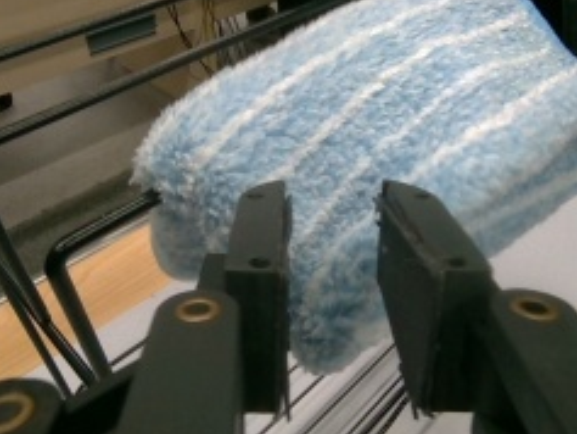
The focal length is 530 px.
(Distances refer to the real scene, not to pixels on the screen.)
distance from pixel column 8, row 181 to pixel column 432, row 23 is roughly 1.623 metres
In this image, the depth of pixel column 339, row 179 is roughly 0.106 metres.
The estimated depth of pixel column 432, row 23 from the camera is 0.153 metres.
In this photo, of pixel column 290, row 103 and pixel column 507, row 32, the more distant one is pixel column 507, row 32.
